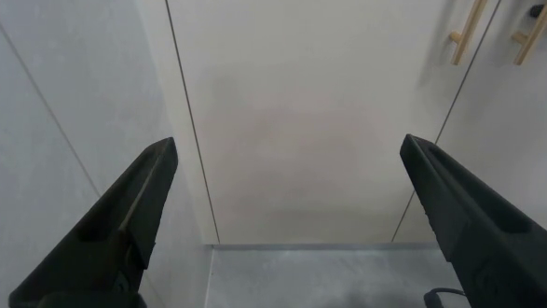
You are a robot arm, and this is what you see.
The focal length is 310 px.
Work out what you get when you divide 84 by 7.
Dividing 84 by 7 gives 12.

the depth at the plain cabinet door at 296,119, in centimeters?
46.0

From the camera, how far is the point at 184,253, in centimeters?
53.1

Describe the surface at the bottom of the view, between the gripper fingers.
A smooth grey surface

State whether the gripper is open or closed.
Open

farther from camera: the point at 372,55 than the point at 188,158? Yes or no?
No.

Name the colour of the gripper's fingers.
The gripper's fingers are black.

depth of the point at 116,165
I need it in centimeters.
27.3

